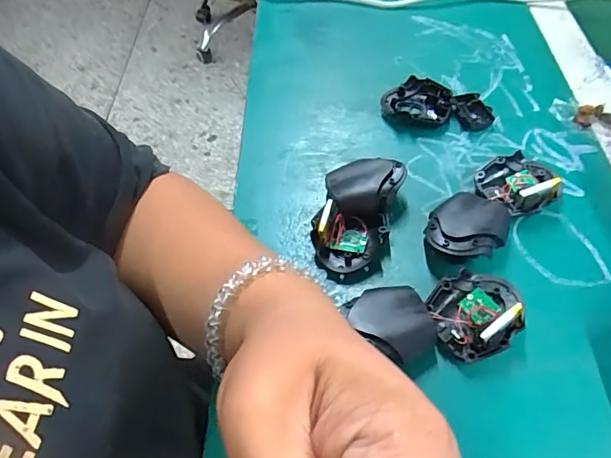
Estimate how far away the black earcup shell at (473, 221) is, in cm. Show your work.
Edge pixels: (425, 226), (510, 226)
Physical size ≈ 6.0 cm
Apparent size = 510 - 425 = 85 px
Focal length ≈ 490 px
Distance = focal length · physical size / apparent size = 490 · 6.0 / 85 = 34.6 cm
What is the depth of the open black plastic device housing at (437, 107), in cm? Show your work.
Edge pixels: (380, 100), (492, 110)
Physical size ≈ 10.0 cm
Apparent size = √((492 - 380)² + (110 - 100)²) = 112 px
Distance = focal length · physical size / apparent size = 490 · 10.0 / 112 = 43.8 cm
